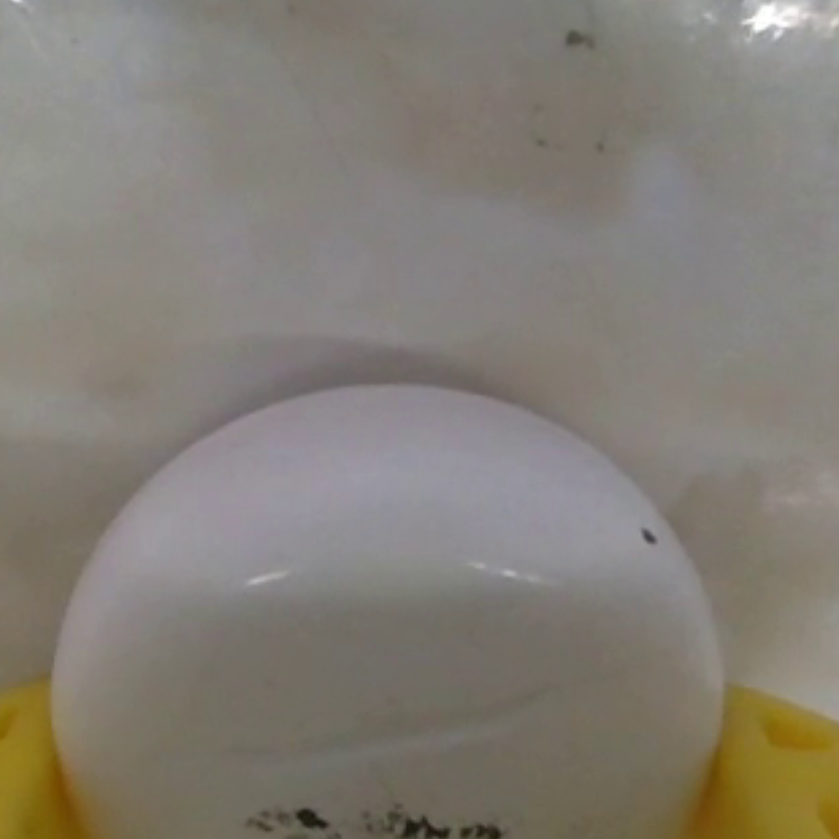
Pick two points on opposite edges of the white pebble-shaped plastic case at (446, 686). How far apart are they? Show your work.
Physical size ≈ 4.6 cm
Edges: (55, 686), (721, 686)
Size in pixels = 721 - 55 = 666 px
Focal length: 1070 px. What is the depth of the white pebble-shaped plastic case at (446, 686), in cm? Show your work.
Distance = focal length * physical size / size in pixels = 1070 * 4.6 / 666 = 7.4 cm
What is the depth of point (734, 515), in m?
0.090
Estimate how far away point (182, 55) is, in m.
0.074
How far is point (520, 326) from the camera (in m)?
0.083
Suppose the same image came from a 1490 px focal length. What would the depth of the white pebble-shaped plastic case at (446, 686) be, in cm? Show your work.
Distance = focal length * physical size / size in pixels = 1490 * 4.6 / 666 = 10.3 cm
